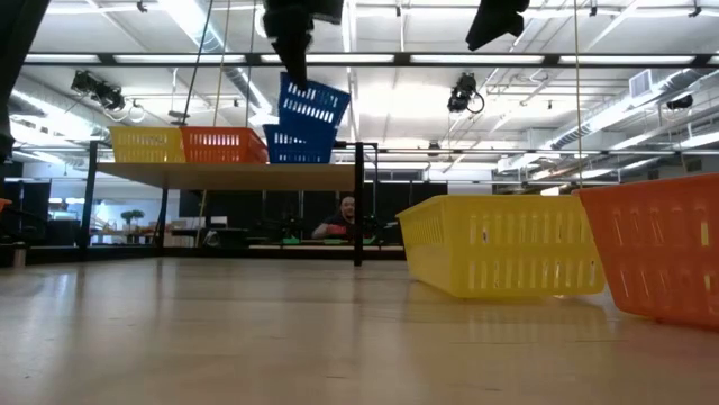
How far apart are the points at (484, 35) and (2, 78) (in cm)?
62.9
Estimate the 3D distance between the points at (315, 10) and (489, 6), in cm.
25.7
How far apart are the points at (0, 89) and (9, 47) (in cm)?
4.6
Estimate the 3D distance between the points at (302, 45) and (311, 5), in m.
0.053
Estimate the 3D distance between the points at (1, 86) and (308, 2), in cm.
36.8
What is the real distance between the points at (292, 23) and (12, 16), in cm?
29.6
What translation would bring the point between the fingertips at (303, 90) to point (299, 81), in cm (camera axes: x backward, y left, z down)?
1.3, 0.5, -1.0
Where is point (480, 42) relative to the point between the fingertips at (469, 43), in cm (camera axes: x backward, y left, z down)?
-0.4, -1.9, -0.4
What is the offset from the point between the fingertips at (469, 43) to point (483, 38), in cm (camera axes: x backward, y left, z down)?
-0.3, -2.4, -0.9
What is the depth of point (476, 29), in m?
0.553
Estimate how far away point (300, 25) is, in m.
0.449
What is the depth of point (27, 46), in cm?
42.1
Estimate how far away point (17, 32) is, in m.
0.400
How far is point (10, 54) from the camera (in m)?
0.400
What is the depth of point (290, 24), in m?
0.448
